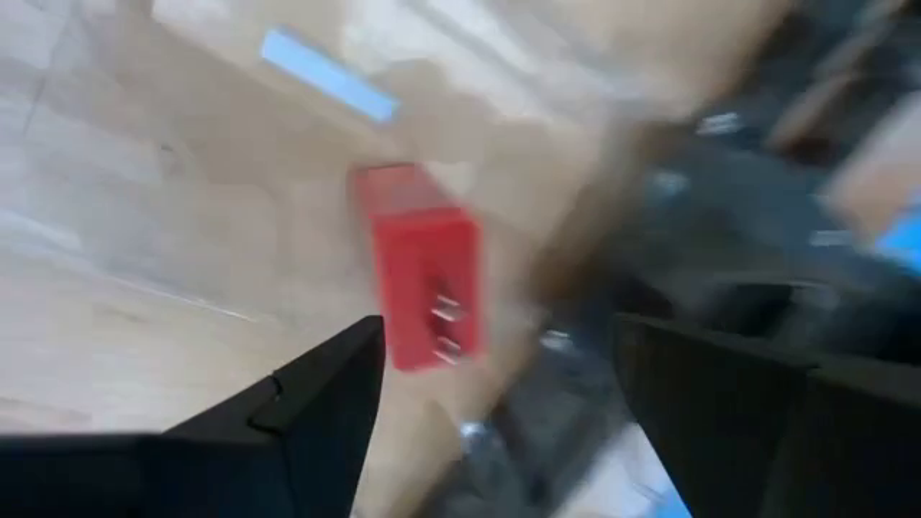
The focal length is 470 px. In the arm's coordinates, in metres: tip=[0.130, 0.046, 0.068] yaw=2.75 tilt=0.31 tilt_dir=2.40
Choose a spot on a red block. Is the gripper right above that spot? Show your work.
Red block: at (422, 285)
Where the gripper would land: (467, 281)
Offset right in the picture ~ -0.012 m
Offset up in the picture ~ 0.001 m
Picture right, in the arm's axes = (cos(yaw), sin(yaw)) = (cos(2.75), sin(2.75)) = (-0.924, 0.382)
Picture up, in the arm's axes = (-sin(yaw), cos(yaw)) = (-0.382, -0.924)
Move = offset right * picture right + offset up * picture up = -0.012 * (-0.924, 0.382) + 0.001 * (-0.382, -0.924) = (0.011, -0.006) m
Goal = tip + move = (0.130, 0.046) + (0.011, -0.006) = (0.141, 0.040) m
Distance to move = sqrt(0.011**2 + (-0.006)**2) = 0.013 m
Lined up (within 0.02 m)? 0.013 < 0.02, so yes
